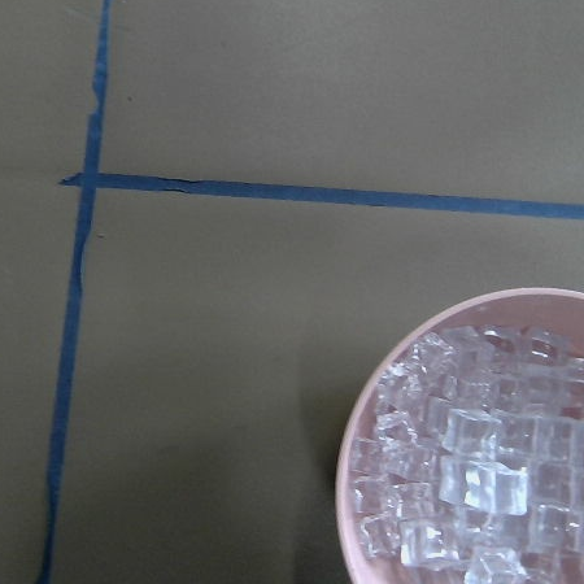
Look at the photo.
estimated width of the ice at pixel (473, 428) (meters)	0.026
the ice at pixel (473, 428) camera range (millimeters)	330
